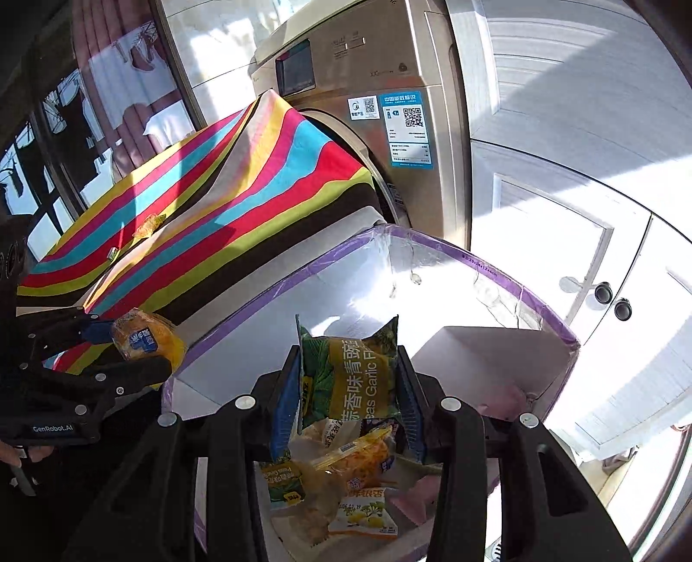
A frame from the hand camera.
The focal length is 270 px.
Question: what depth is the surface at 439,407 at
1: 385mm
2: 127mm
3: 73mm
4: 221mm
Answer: 3

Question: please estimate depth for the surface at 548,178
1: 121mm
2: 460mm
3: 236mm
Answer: 3

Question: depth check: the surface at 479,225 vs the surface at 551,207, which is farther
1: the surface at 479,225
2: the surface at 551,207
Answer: 1

